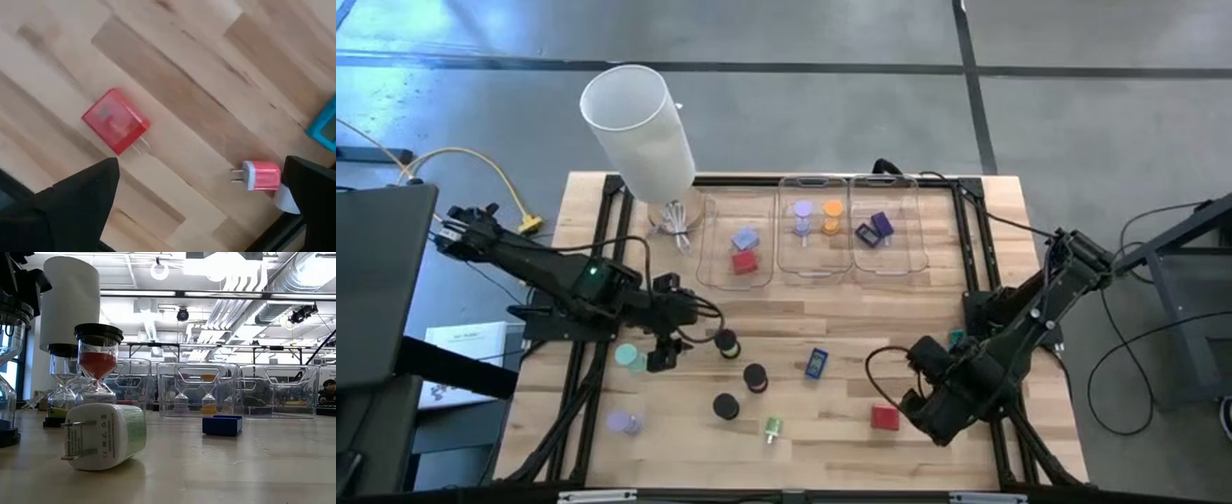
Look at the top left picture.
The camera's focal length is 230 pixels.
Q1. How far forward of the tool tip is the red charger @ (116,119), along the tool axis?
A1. About 0.120 m.

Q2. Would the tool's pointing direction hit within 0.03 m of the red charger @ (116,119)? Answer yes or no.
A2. No.

